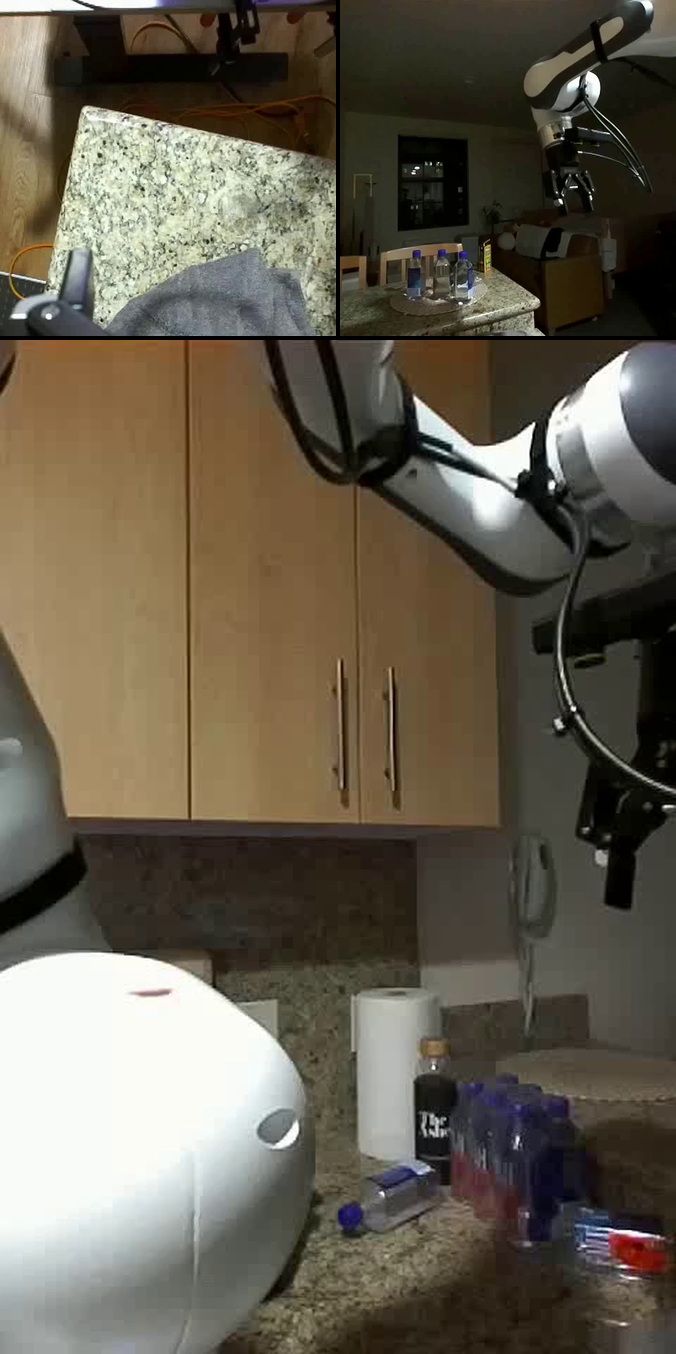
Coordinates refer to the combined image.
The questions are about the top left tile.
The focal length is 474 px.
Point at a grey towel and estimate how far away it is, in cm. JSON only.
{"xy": [214, 318], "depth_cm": 60.5}
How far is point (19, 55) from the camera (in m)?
1.456
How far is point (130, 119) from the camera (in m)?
0.614
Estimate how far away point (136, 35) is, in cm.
145.2
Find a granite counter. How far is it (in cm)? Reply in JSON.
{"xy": [185, 189], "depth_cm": 62.2}
